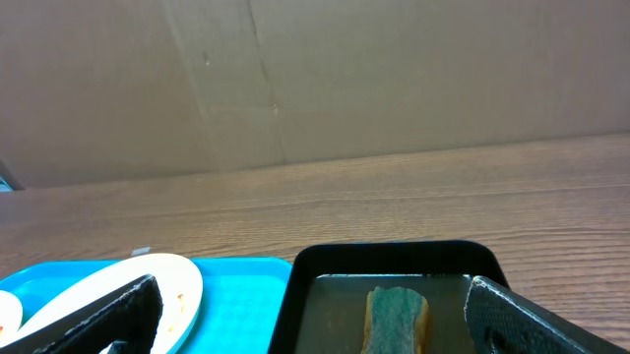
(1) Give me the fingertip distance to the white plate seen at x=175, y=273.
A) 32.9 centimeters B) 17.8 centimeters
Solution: A) 32.9 centimeters
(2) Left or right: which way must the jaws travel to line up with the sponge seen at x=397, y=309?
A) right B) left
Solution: A) right
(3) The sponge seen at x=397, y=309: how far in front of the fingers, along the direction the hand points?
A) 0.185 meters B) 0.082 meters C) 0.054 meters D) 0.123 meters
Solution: D) 0.123 meters
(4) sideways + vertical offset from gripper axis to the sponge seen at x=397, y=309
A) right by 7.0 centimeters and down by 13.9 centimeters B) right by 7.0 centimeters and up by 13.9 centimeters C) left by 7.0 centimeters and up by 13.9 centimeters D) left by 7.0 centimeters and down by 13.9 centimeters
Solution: A) right by 7.0 centimeters and down by 13.9 centimeters
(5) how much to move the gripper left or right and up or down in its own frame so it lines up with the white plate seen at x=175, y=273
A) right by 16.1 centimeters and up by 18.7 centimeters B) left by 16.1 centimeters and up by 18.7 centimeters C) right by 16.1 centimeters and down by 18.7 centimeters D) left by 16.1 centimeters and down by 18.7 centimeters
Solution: D) left by 16.1 centimeters and down by 18.7 centimeters
